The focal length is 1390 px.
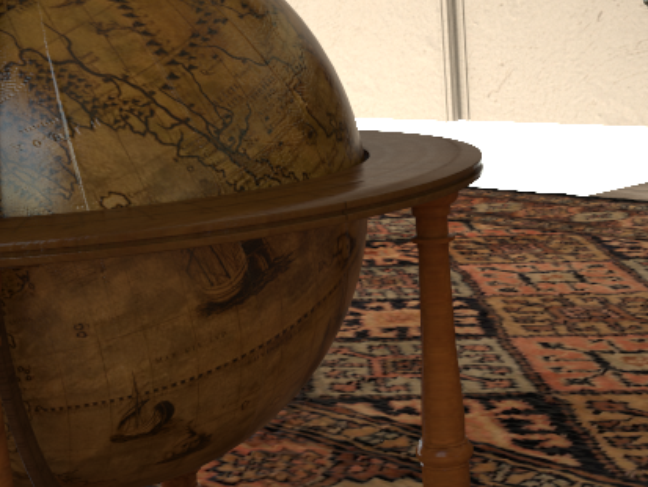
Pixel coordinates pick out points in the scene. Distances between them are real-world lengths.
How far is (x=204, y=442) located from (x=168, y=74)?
54 cm

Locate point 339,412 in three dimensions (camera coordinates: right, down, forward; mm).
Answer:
(47, 501, 4133)

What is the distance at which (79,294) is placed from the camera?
181 cm

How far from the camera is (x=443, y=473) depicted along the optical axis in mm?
2234

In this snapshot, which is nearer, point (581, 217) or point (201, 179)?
point (201, 179)

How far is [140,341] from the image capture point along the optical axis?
1.85 m

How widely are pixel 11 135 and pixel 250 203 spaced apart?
310 mm

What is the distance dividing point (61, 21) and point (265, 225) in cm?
40

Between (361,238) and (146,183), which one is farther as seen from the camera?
(361,238)

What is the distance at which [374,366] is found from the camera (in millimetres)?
4608

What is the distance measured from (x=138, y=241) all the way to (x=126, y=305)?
0.71ft

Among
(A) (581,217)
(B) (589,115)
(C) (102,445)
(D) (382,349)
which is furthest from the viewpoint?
(B) (589,115)

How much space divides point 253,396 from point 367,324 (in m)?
3.20

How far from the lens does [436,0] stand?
13.3m

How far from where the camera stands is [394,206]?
5.94 ft

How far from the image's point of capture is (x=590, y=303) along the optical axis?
17.3 ft

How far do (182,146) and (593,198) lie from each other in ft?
20.5

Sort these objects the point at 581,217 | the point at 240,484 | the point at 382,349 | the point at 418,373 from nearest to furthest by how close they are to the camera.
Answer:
the point at 240,484 → the point at 418,373 → the point at 382,349 → the point at 581,217

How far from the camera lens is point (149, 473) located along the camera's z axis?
2.06 metres

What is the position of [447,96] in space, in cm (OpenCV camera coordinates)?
(119, -141, 1337)

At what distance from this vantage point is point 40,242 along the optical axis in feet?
5.26

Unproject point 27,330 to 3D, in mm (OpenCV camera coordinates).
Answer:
(-375, 112, 1816)

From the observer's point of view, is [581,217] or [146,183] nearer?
[146,183]
